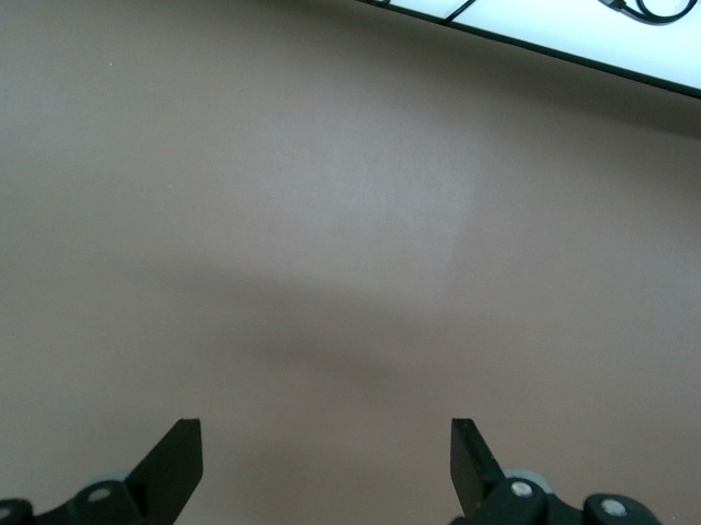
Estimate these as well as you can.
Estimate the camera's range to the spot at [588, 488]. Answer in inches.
24 inches
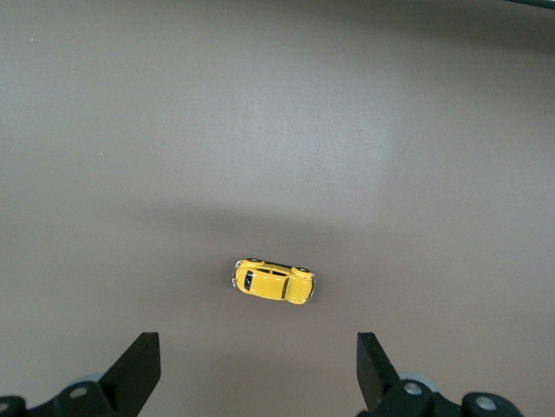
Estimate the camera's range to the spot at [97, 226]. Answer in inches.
18 inches
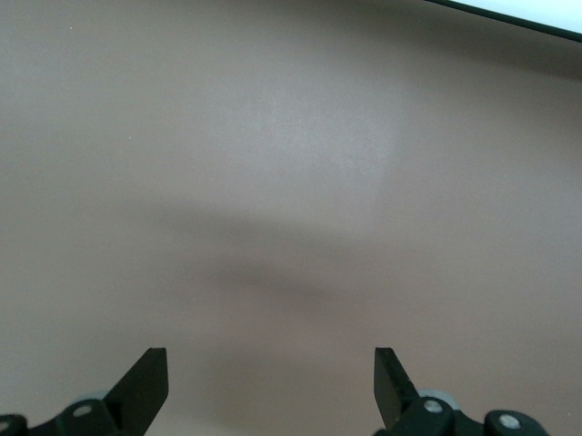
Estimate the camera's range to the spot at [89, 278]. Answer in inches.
22 inches
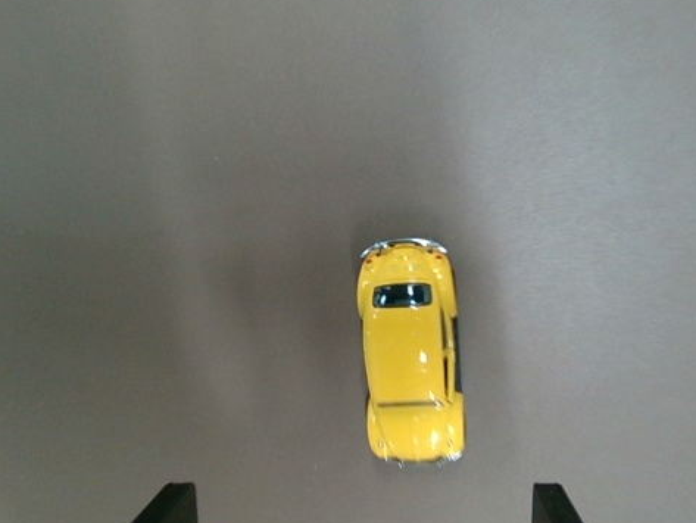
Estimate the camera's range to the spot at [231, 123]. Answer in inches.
11 inches
